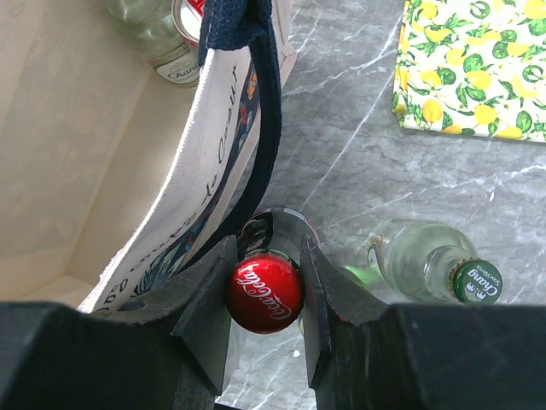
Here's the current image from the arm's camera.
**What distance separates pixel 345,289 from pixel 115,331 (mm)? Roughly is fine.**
Estimated: 64 mm.

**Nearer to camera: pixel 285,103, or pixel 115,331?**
pixel 115,331

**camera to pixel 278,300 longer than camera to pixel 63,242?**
nope

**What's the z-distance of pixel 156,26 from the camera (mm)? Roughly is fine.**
Close to 245 mm.

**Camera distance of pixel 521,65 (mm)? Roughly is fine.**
Somewhere near 340 mm.

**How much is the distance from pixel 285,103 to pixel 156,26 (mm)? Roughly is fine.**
About 152 mm, straight-line.

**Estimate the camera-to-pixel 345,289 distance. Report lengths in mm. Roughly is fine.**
Approximately 86 mm.

